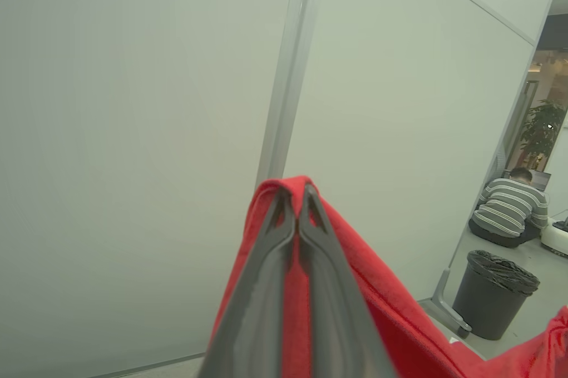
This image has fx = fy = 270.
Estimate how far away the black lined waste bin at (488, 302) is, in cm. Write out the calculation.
Actual span ≈ 38.0 cm
Opposite edges: (474, 334), (508, 259)
Apparent span = √((508 − 474)² + (334 − 259)²) = 82 px
Depth = focal length × actual span ÷ apparent span = 270 × 38.0 ÷ 82 = 125.1 cm
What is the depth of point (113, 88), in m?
0.487
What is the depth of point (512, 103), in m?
1.115
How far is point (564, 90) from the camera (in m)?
3.098
